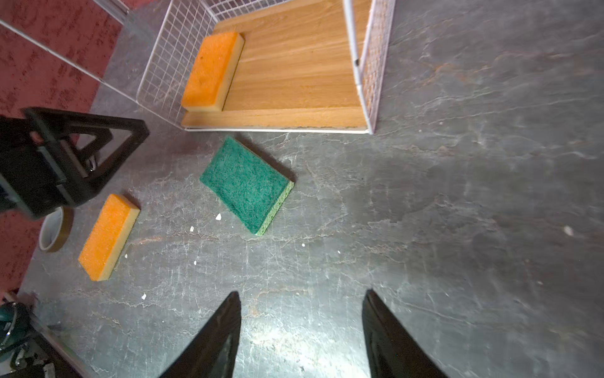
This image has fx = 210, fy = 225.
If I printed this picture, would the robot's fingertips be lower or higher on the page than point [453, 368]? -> Higher.
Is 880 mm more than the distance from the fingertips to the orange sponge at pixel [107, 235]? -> Yep.
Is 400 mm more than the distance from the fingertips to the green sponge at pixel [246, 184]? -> Yep.
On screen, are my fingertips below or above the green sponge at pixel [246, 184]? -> Below.
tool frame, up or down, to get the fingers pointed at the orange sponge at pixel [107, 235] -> Down.
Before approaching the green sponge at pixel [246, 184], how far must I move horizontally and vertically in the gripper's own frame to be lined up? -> Left 58 mm, then down 26 mm.
